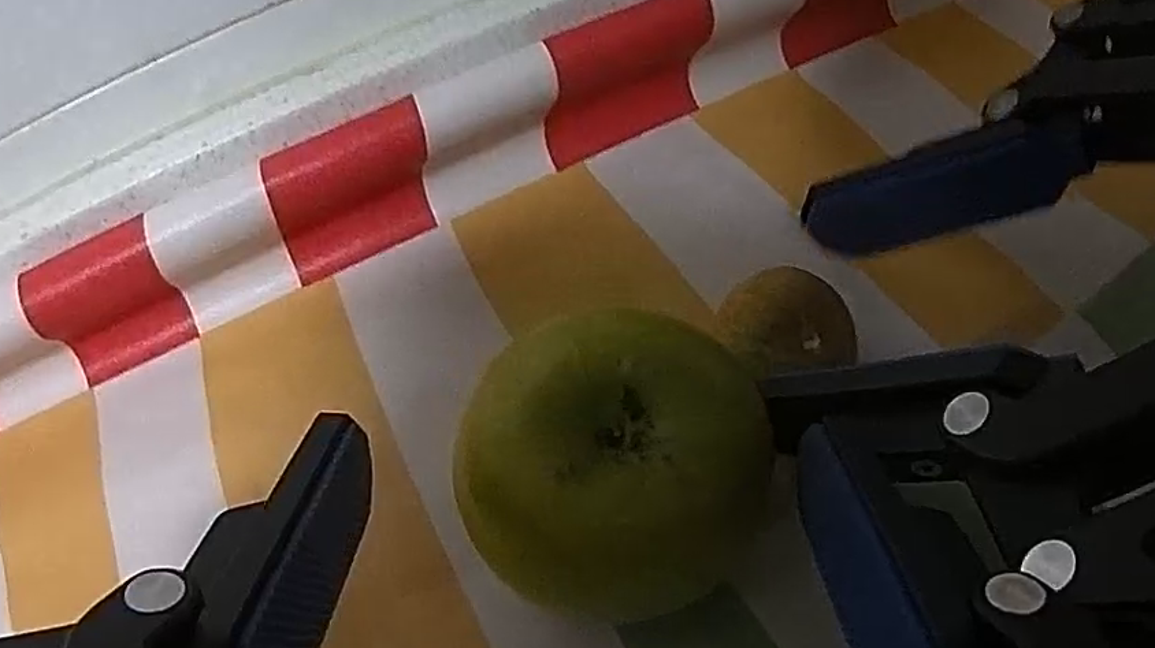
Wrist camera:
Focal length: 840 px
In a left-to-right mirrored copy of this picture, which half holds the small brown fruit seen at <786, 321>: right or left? left
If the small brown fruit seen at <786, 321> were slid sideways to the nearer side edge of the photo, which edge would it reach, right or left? right
